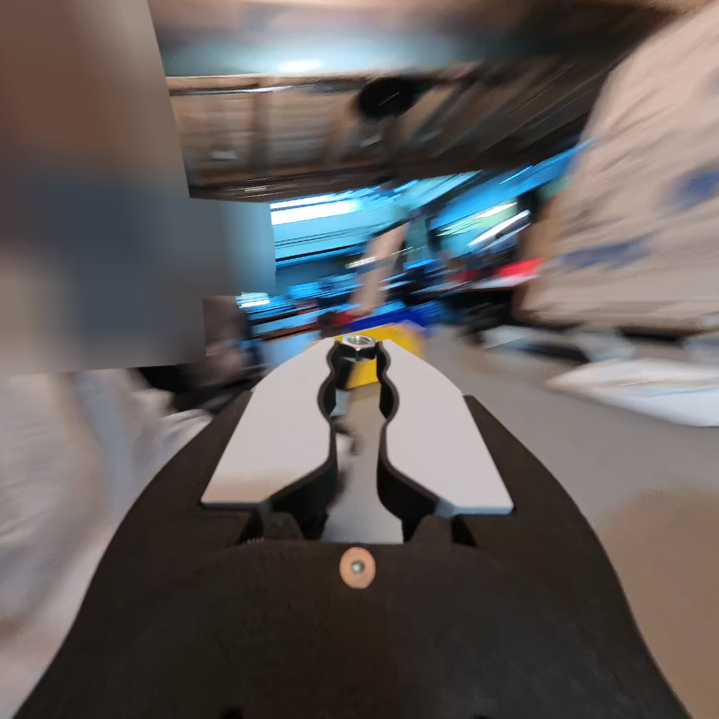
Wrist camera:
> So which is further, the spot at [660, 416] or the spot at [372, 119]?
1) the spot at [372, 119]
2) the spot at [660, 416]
1
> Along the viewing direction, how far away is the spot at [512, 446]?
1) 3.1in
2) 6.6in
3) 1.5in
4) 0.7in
1
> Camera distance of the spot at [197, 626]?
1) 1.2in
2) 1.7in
2
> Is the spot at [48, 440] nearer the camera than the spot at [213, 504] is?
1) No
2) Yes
1
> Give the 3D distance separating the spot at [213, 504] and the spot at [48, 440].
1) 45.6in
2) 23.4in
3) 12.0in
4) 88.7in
3
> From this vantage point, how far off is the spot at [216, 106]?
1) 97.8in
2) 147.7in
2
